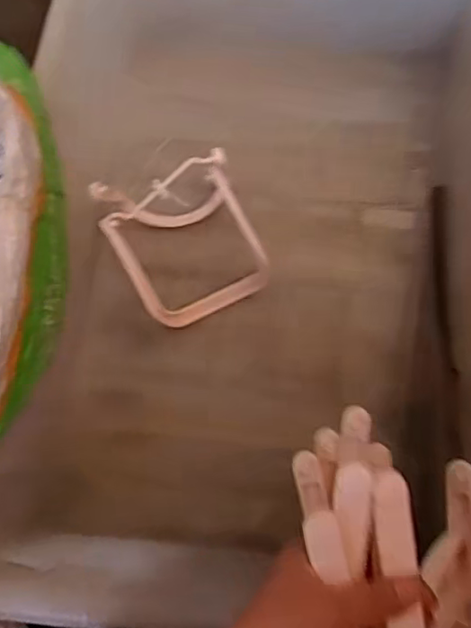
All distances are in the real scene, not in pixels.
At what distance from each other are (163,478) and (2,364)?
1.411 feet

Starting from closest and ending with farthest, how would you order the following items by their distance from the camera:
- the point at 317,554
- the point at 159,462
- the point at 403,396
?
the point at 317,554
the point at 403,396
the point at 159,462

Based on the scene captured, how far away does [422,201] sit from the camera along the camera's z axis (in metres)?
0.854

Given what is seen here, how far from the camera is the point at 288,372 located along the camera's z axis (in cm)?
88.6

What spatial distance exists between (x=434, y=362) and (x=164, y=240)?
42.9 centimetres

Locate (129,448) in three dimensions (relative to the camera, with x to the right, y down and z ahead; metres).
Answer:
(-0.150, 0.192, 0.873)

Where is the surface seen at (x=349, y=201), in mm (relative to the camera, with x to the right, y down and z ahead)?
(175, -173, 887)

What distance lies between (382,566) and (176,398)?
556 millimetres

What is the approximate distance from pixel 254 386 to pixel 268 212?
0.267 meters

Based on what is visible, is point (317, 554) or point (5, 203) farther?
point (5, 203)

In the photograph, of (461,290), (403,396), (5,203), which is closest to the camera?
(5,203)

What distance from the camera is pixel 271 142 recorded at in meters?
0.926

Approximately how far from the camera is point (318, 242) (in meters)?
0.886

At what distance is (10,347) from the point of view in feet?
1.707

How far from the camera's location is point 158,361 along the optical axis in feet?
2.915

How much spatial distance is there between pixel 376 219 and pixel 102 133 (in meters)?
0.423

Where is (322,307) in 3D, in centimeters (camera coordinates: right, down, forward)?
(13.1, -1.1, 87.5)

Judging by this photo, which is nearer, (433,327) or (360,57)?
(433,327)

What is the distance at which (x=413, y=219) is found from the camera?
0.833 m

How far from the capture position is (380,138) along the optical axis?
90.5 centimetres

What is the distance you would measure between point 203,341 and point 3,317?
1.420 ft

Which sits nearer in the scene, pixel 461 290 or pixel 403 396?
pixel 461 290

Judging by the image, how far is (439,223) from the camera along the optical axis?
2.872ft
